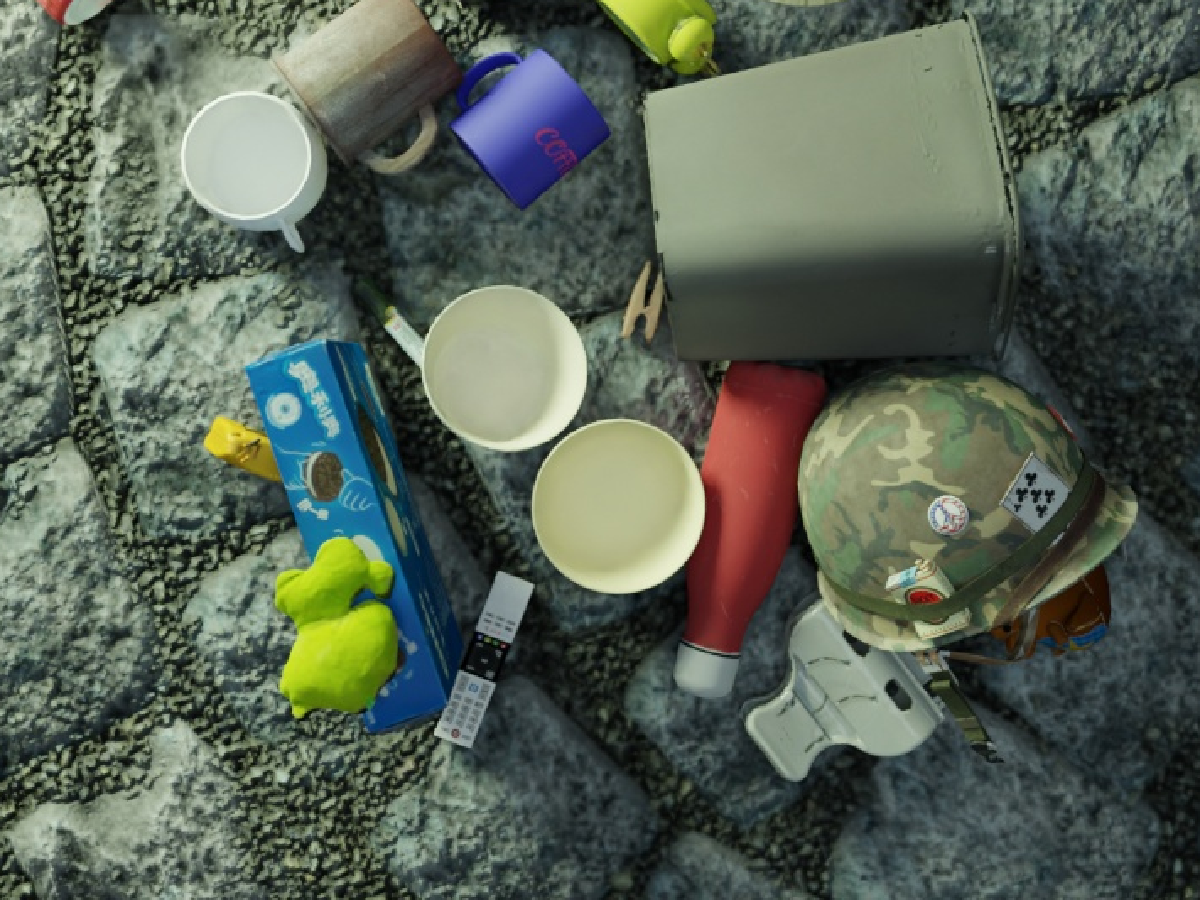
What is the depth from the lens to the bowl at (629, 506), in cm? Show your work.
Edge pixels: (618, 418), (618, 594)
Physical size parallel to the image plane ≈ 12.4 cm
Size in the image = 594 - 418 = 176 px
Focal length ≈ 1550 px
Distance = focal length · physical size / size in the image = 1550 · 12.4 / 176 = 109.2 cm
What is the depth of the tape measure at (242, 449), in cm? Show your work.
Edge pixels: (203, 441), (280, 474)
Physical size parallel to the image plane ≈ 5.8 cm
Size in the image = √((280 - 203)² + (474 - 441)²) = 84 px
Distance = focal length · physical size / size in the image = 1550 · 5.8 / 84 = 107.0 cm
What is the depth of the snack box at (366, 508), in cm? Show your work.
Edge pixels: (299, 344), (425, 718)
Physical size parallel to the image plane ≈ 25.9 cm
Size in the image = √((425 - 299)² + (718 - 344)²) = 395 px
Distance = focal length · physical size / size in the image = 1550 · 25.9 / 395 = 101.6 cm
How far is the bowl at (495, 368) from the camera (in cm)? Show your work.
Edge pixels: (421, 368), (588, 368)
Physical size parallel to the image plane ≈ 11.7 cm
Size in the image = 588 - 421 = 167 px
Distance = focal length · physical size / size in the image = 1550 · 11.7 / 167 = 108.6 cm
